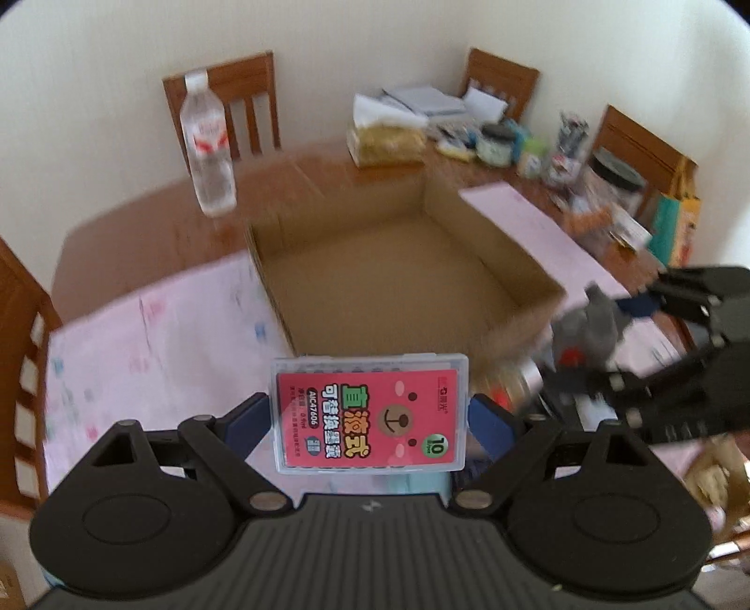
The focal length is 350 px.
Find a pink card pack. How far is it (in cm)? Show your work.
Pixel: (392, 414)
Opposite edges: (273, 417), (466, 412)
Apparent size = √((466 − 273)² + (417 − 412)²) = 193 px
Actual size ≈ 8.0 cm
Depth = focal length × actual size ÷ apparent size = 350 × 8.0 ÷ 193 = 14.5 cm
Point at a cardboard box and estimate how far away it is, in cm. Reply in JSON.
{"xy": [381, 268], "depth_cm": 39.8}
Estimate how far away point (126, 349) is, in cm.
32.0
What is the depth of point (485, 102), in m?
1.210
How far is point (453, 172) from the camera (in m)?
0.586
